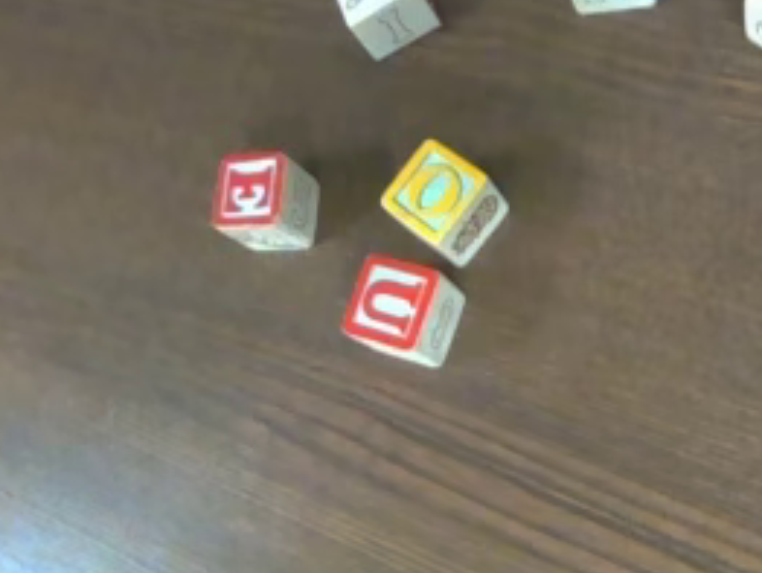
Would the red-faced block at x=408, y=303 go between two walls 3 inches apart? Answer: Yep
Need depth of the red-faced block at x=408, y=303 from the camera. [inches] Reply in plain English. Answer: From the lens, the red-faced block at x=408, y=303 is about 13.1 inches away.
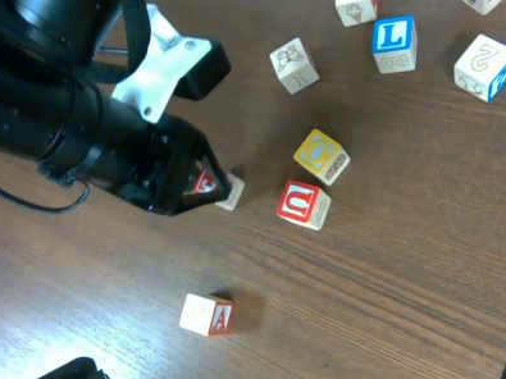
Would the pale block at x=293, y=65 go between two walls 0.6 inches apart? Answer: Nope
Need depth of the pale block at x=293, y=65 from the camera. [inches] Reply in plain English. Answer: From the lens, the pale block at x=293, y=65 is about 14.3 inches away.
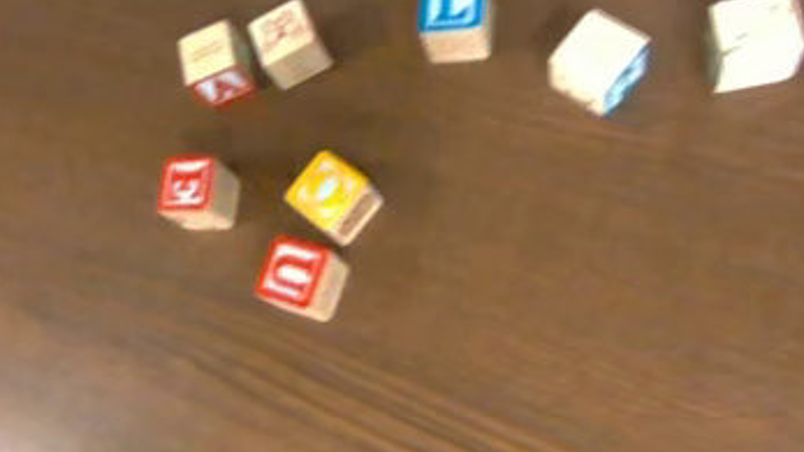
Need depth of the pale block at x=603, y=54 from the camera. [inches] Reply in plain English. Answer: From the lens, the pale block at x=603, y=54 is about 13.3 inches away.
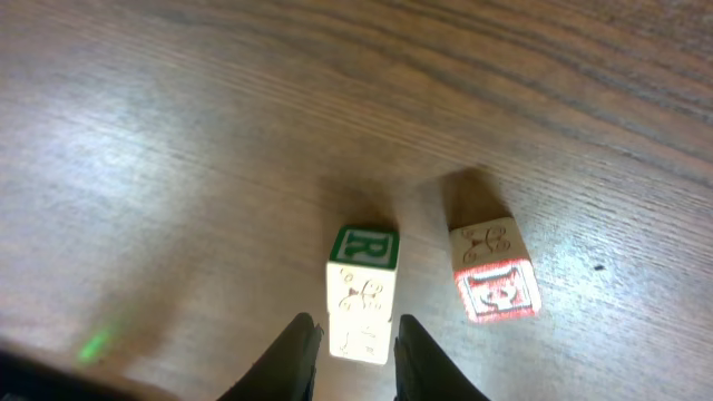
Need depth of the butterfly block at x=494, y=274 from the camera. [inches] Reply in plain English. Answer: From the lens, the butterfly block at x=494, y=274 is about 5.6 inches away.
